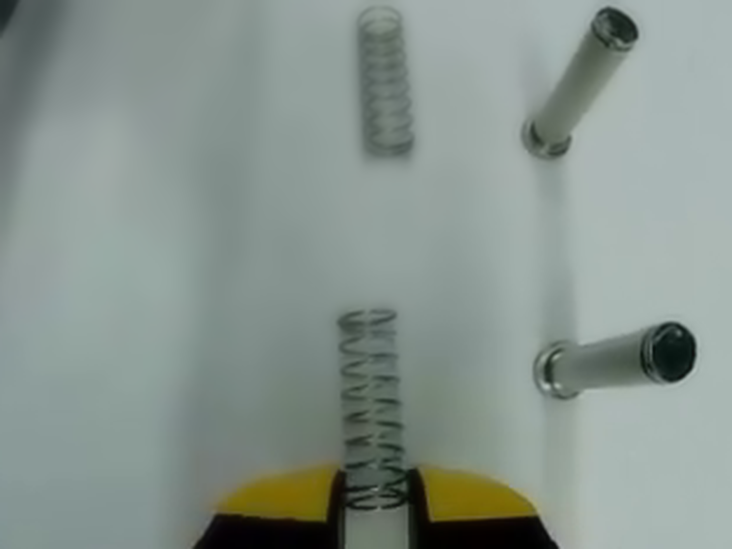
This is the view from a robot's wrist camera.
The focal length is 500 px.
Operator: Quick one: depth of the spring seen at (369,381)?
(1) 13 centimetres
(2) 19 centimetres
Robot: 1
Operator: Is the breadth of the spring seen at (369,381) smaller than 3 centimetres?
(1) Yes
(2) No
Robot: 1
